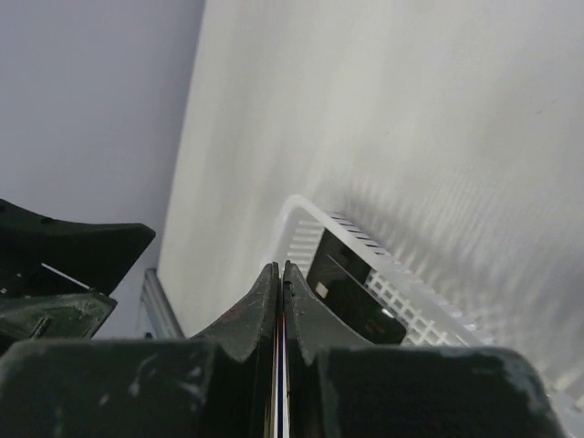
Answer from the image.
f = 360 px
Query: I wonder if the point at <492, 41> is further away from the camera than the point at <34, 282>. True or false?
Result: false
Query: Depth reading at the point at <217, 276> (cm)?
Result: 46.5
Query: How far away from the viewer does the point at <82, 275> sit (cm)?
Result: 24.8
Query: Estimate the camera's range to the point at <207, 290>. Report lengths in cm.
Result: 48.8
